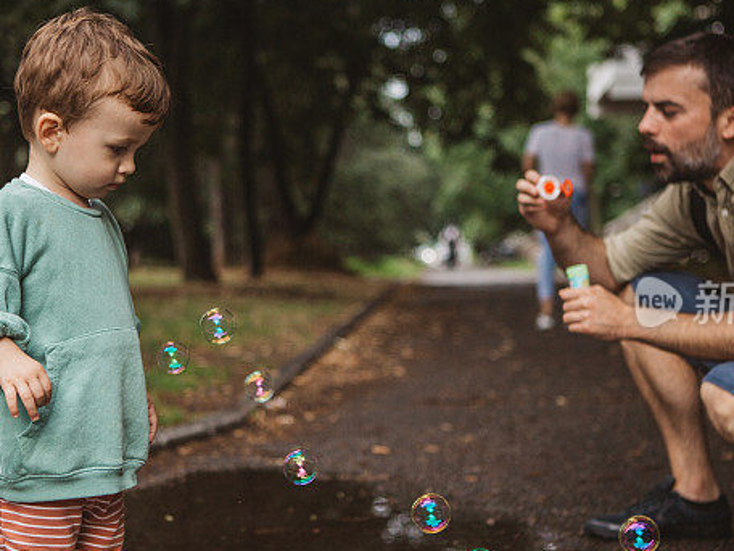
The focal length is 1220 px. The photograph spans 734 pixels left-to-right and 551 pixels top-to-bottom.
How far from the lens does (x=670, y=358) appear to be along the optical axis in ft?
15.3

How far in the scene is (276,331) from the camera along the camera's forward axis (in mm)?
12454

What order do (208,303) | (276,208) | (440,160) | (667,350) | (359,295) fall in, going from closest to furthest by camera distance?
(667,350)
(208,303)
(359,295)
(276,208)
(440,160)

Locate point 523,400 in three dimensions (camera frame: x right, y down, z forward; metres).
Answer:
(1.11, 0.88, 8.62)

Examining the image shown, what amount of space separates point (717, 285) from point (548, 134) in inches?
309

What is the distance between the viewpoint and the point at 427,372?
34.2 feet

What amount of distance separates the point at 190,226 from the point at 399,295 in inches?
222

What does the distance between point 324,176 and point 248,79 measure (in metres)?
6.94

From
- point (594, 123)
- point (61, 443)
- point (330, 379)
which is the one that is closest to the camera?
point (61, 443)

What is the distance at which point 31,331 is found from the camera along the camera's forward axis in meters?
2.91

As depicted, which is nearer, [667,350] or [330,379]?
[667,350]

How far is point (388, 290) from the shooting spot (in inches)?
930

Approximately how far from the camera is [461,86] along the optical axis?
2599 cm

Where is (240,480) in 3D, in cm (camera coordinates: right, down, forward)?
(-62, 100, 593)

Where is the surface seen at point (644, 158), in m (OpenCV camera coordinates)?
(5.07, -2.13, 22.49)

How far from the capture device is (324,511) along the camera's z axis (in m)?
5.28

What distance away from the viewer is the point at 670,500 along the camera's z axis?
15.6 ft

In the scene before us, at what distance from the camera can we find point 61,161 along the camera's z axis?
2943 millimetres

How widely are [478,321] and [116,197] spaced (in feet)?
61.7

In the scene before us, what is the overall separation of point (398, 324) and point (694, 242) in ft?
36.6

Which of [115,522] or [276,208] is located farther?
[276,208]

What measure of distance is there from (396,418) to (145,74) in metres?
5.18

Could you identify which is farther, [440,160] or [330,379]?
[440,160]
